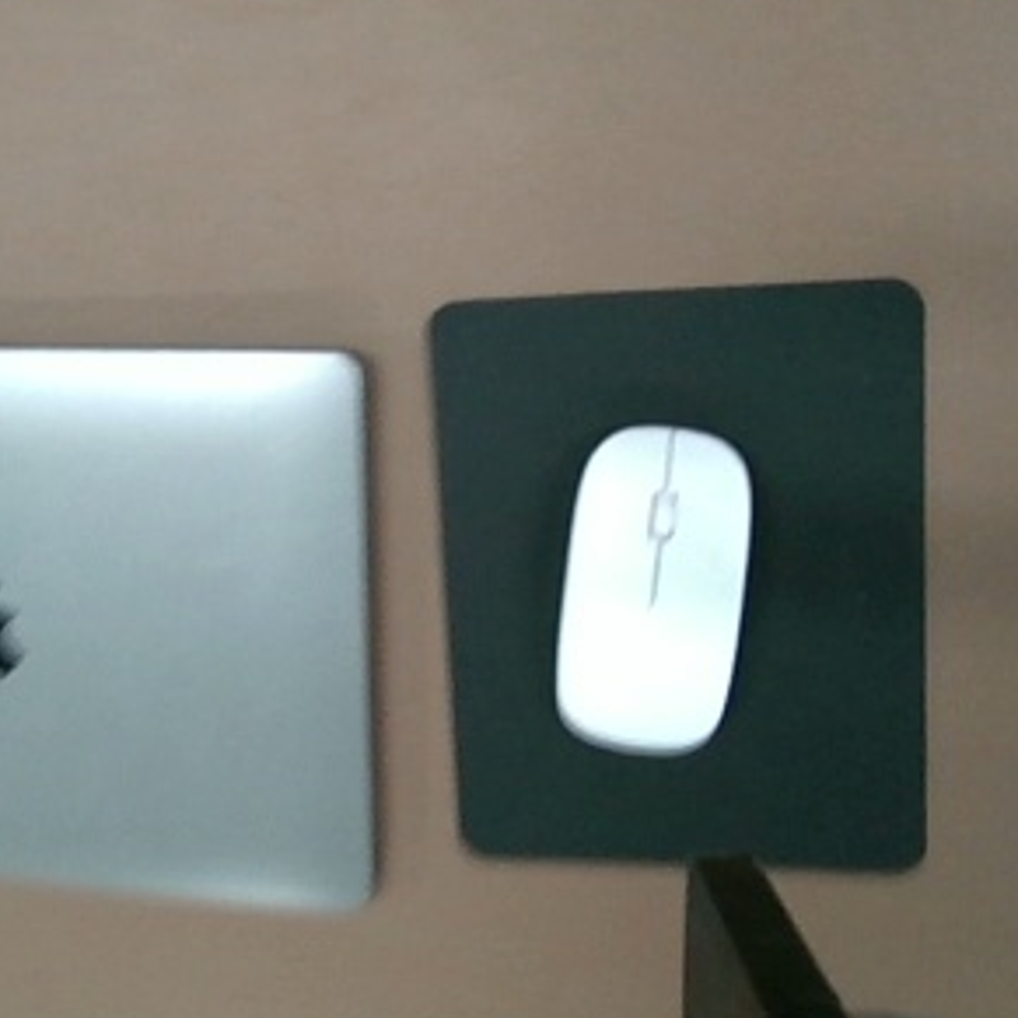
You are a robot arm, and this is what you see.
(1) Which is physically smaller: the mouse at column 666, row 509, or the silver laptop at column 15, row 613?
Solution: The mouse.
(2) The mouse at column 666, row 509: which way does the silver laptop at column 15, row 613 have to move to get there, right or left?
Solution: Right.
